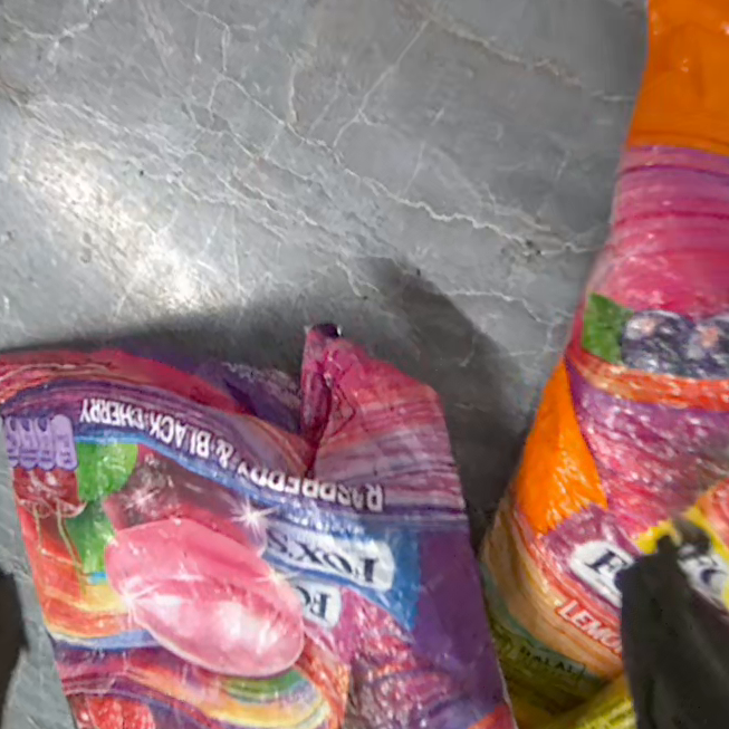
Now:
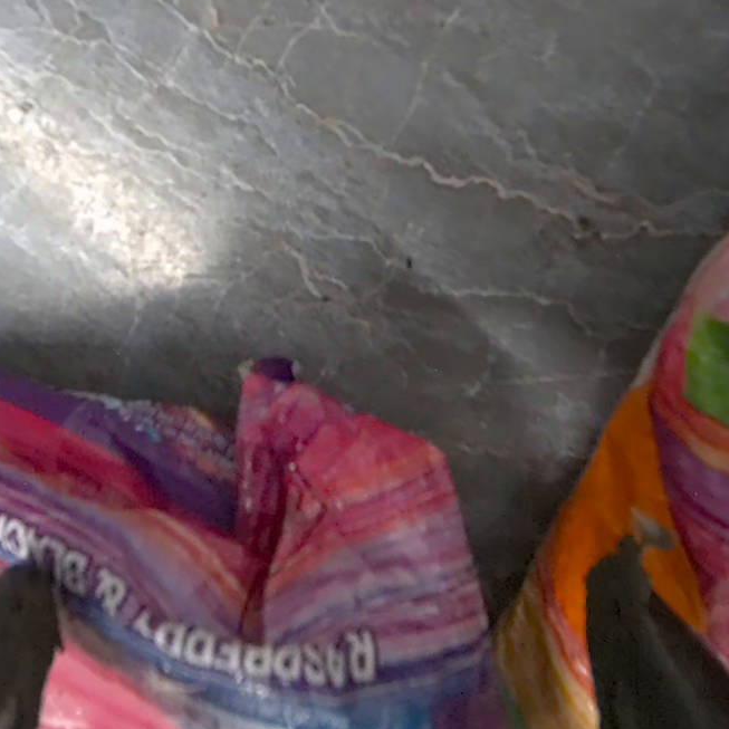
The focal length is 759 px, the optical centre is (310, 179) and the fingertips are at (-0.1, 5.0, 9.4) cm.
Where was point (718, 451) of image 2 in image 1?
[600, 378]
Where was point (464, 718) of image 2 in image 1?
[443, 552]
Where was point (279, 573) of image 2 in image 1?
[324, 446]
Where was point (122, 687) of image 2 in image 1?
[226, 535]
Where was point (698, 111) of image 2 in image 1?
[597, 170]
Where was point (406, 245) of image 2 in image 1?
[416, 260]
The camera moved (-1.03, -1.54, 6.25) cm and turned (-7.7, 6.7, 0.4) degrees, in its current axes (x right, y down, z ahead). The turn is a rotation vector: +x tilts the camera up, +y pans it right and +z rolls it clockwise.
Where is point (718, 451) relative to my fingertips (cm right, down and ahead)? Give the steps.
Same point in image 1: (600, 378)
Lens distortion: small
Without the rotation = (600, 378) rotated by (7.7, -6.7, -0.4) degrees = (497, 265)
Shift in x = 497 - 718 = -221 px
Pixels from centre = 497 - 310 = 187 px
Depth = (focal length * move right - pixels from centre * move ahead) / shift = (759 * (-1.03) - 187 * 6.25) / (-221) = (-781.77 - 1168.75) / (-221) = -1950.52 / (-221) = 8.8 cm
Right of the camera ≈ 4.7 cm
Down from the camera ≈ 3.0 cm
From the fingertips = (right, down, depth) - fingertips = (4.7, 3.0, 8.8) - (-0.1, 5.0, 9.4) = (4.8, -2.0, -0.6) cm
Is that point where the fingertips would close? no
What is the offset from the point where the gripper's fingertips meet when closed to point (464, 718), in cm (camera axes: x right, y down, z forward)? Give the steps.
Same point in image 1: (443, 552)
Lens distortion: small
Without the rotation = (443, 552) rotated by (7.7, -6.7, -0.4) degrees = (350, 428)
Shift in y = 428 - 718 = -290 px
Pixels from centre = 428 - 179 = 249 px
Depth = (focal length * move down - pixels from centre * move ahead) / shift = (759 * (-1.54) - 249 * 6.25) / (-290) = (-1168.86 - 1556.25) / (-290) = -2725.11 / (-290) = 9.4 cm
Right of the camera ≈ 1.9 cm
Down from the camera ≈ 6.3 cm
From the fingertips = (right, down, depth) - fingertips = (1.9, 6.3, 9.4) - (-0.1, 5.0, 9.4) = (2.0, 1.3, 0.0) cm
Is that point where the fingertips would close? maybe
